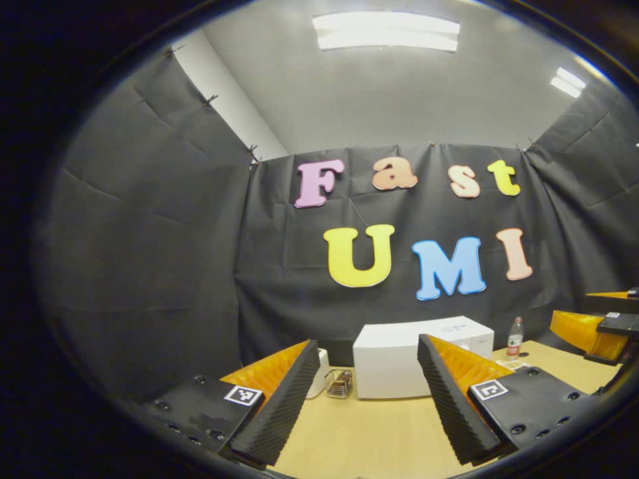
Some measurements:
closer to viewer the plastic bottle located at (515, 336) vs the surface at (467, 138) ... The plastic bottle located at (515, 336)
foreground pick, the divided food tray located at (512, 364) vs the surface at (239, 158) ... The divided food tray located at (512, 364)
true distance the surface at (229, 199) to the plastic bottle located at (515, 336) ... 1.572 m
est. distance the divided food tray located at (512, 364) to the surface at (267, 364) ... 0.929 m
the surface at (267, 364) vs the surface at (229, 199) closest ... The surface at (267, 364)
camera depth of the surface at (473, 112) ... 1.577 m
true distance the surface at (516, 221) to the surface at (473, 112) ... 1.916 m
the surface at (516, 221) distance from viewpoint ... 0.811 m
